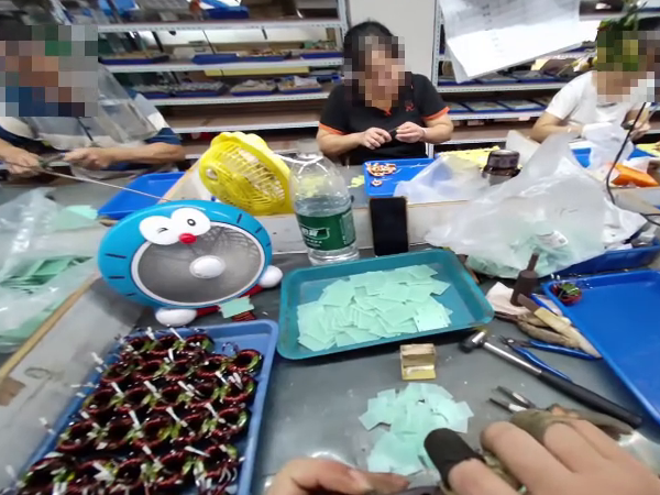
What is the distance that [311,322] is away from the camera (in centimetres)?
58.8

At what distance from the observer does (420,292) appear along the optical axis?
59.4 centimetres

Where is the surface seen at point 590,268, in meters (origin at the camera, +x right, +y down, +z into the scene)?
(0.502, 0.053, 0.591)

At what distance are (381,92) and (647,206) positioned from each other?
914 mm

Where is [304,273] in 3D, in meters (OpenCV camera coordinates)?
(-0.045, 0.068, 0.690)

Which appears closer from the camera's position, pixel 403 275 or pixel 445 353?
pixel 445 353

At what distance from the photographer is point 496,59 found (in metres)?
0.33

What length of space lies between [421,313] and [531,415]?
0.38m

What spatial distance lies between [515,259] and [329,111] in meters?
1.07

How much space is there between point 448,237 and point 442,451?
15.98 inches

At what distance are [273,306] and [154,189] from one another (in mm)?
938

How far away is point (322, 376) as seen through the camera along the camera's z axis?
510 millimetres

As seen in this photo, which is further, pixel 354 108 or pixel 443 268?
pixel 354 108

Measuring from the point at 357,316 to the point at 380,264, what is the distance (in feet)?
0.55

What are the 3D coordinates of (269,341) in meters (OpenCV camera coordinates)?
(-0.089, 0.192, 0.546)

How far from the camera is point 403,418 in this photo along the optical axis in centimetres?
40.9

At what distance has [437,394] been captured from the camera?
1.427ft

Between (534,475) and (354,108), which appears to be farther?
(354,108)

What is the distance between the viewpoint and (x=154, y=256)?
598mm

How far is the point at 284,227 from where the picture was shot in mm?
760

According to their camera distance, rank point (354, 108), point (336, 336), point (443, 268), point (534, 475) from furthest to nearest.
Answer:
point (354, 108), point (443, 268), point (336, 336), point (534, 475)

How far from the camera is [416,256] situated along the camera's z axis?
67.4cm

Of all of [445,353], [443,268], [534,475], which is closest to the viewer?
[534,475]
